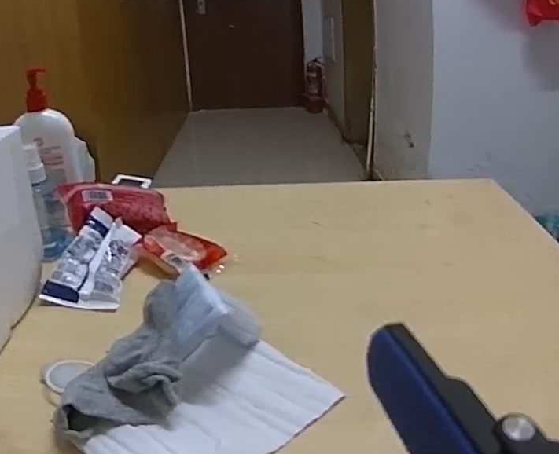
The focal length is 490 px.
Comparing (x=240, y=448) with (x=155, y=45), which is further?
(x=155, y=45)

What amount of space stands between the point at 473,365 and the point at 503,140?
1.591 meters

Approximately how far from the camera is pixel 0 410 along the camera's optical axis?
0.285 metres

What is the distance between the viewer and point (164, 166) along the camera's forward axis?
2.918 meters

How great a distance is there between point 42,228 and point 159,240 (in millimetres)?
131

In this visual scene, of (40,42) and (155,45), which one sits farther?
(155,45)

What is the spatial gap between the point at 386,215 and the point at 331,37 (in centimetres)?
319.7

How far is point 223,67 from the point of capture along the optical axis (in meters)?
4.059

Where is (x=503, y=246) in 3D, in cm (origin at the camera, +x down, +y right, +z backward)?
(2.6, 25.6, -50.4)

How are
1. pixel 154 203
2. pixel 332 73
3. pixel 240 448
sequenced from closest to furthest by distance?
pixel 240 448 → pixel 154 203 → pixel 332 73

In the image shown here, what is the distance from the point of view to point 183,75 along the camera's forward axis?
12.499ft

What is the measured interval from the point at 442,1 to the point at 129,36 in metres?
1.535

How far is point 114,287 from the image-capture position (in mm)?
425

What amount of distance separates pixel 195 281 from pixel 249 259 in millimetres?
180

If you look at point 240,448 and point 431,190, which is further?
point 431,190

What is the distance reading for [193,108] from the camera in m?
4.212

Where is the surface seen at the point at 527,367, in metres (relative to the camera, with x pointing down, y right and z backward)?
(0.111, 0.202, -0.336)

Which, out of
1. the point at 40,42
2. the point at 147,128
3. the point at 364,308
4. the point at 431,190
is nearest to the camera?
the point at 364,308

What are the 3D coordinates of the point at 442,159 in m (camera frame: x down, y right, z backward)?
(-0.238, 0.619, -1.727)

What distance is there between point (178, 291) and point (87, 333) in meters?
0.122

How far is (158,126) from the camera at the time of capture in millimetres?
2879

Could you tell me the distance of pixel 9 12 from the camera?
1.482 metres

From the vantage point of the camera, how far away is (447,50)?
154.9 cm
